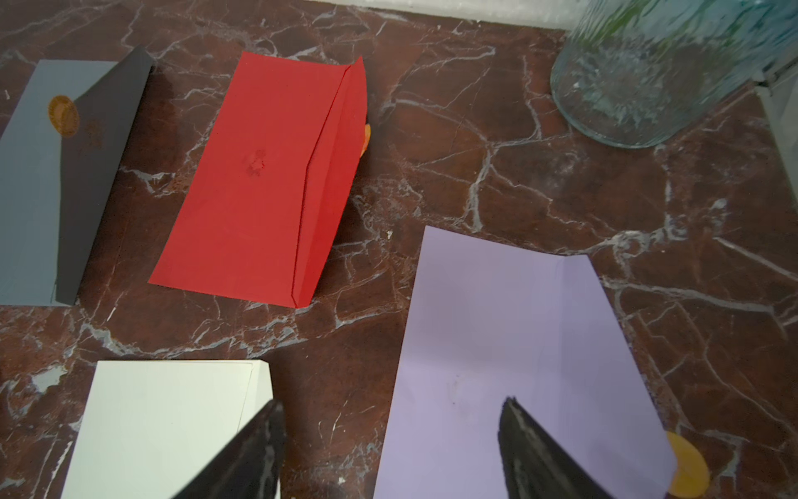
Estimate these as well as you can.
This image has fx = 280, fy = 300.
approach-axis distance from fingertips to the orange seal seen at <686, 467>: 4.4 cm
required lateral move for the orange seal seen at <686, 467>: Right
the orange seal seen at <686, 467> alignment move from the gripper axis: 19.3 cm right, 11.1 cm down
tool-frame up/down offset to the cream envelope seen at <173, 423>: 8.9 cm down
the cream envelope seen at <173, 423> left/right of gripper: Left
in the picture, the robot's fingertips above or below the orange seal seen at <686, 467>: Above
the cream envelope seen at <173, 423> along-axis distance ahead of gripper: 5.4 cm
